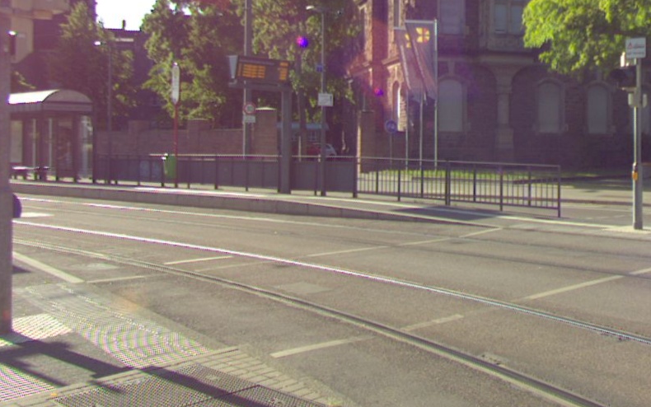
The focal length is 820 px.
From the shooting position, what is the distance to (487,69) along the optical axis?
41.4 metres

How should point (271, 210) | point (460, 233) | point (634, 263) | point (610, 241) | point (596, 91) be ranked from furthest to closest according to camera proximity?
point (596, 91) > point (271, 210) > point (460, 233) > point (610, 241) > point (634, 263)

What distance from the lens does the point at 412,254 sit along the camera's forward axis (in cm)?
1066

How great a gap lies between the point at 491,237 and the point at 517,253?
76.8 inches

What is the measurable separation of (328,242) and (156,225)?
426 centimetres

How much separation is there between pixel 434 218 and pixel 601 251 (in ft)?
16.5

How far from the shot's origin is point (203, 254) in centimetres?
1129

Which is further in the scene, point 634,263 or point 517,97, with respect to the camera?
point 517,97

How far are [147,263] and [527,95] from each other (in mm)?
34414

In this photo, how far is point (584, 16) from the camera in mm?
25178

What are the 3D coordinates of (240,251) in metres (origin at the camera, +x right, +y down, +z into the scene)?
(-1.11, 0.62, 11.58)

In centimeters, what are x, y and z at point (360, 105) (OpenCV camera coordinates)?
(218, -572, 4983)

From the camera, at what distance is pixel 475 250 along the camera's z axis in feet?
36.7

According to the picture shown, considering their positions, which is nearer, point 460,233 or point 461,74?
point 460,233

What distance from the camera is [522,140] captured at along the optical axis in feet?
138

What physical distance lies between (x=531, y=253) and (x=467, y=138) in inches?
1228

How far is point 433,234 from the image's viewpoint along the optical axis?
42.8ft

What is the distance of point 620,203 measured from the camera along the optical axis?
64.7 ft

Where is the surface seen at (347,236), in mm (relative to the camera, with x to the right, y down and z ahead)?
(364, 500, 13035)

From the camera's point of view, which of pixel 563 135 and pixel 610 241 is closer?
pixel 610 241

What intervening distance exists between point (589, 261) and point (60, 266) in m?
6.20

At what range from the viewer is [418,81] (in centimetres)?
3373

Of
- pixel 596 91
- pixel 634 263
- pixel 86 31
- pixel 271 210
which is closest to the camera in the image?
pixel 634 263
